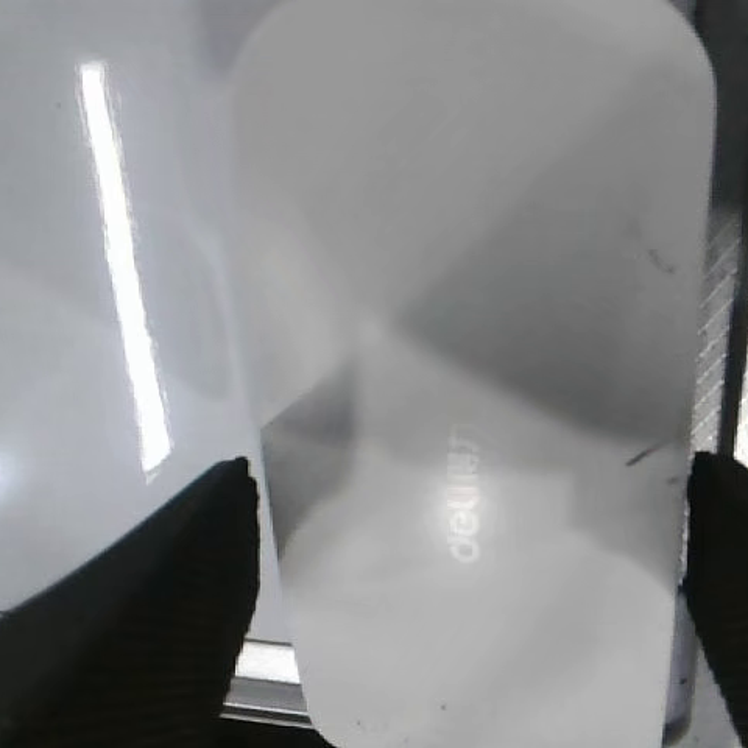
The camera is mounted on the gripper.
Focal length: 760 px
### Can you tell how far the eraser is from the camera? I need it in centimetres.
10.0

### how about the eraser, up or down from the gripper's centerline in the gripper cam?
up

